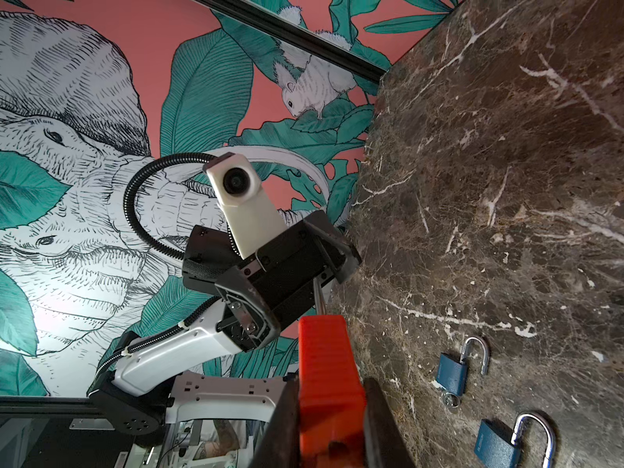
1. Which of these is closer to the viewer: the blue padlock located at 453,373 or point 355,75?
The blue padlock located at 453,373 sits closer.
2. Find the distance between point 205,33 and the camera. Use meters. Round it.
About 0.69 m from the camera.
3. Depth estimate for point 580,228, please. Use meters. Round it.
Roughly 0.22 m.
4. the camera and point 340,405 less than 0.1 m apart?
Yes.
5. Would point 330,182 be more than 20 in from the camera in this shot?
Yes.
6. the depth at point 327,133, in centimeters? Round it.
79 cm, roughly.
